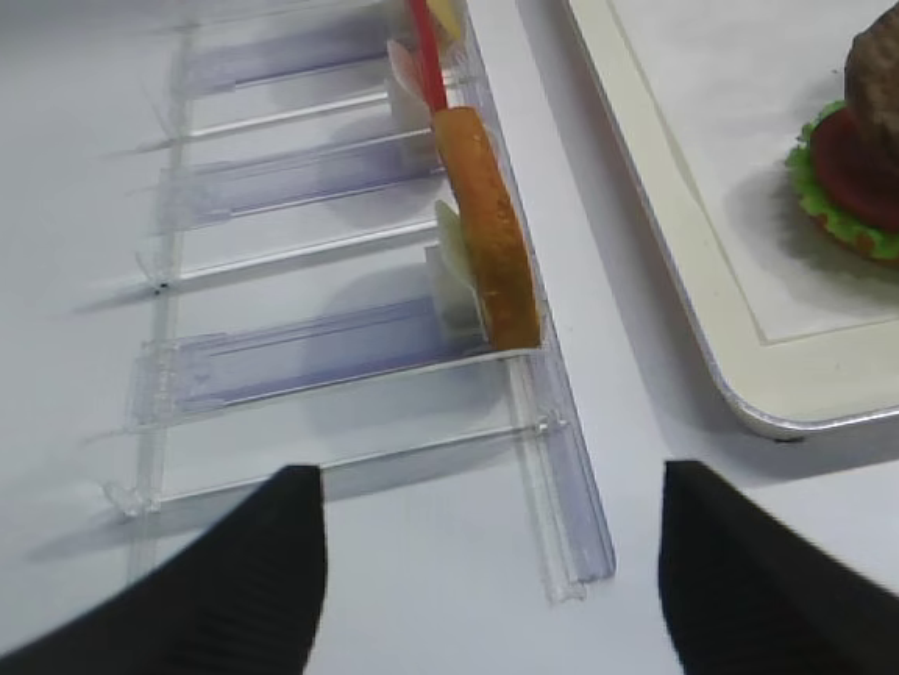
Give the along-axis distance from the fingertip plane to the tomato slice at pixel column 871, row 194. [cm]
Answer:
Roughly 24.5 centimetres.
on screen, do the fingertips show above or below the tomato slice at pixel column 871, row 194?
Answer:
Below.
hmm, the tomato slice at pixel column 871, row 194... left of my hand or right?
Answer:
Right.
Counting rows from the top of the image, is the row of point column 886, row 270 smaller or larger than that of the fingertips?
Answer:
Smaller.
